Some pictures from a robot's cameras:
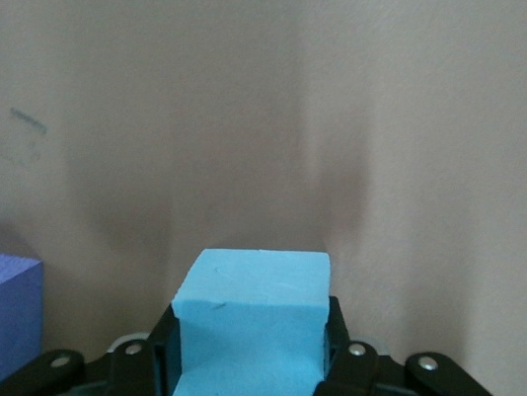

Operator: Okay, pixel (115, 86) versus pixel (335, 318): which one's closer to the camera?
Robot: pixel (335, 318)
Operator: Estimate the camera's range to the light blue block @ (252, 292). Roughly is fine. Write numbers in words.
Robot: fourteen centimetres
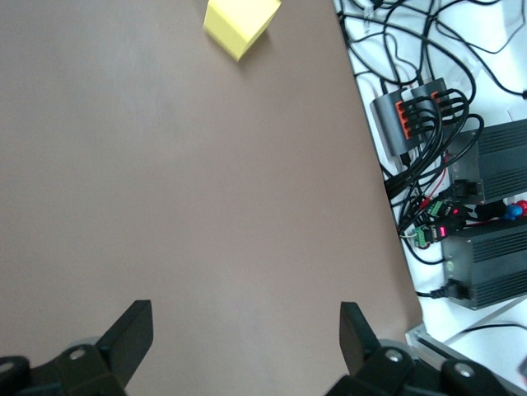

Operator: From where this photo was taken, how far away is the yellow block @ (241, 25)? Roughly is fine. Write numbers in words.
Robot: thirty-seven centimetres
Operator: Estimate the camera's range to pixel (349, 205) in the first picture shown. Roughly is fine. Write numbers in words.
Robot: eighteen centimetres
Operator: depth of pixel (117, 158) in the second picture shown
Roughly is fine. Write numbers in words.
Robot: thirty-nine centimetres
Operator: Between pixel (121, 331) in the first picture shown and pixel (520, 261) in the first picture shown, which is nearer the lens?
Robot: pixel (520, 261) in the first picture shown
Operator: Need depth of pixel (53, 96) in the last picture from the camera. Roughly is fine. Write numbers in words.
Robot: thirty-seven centimetres
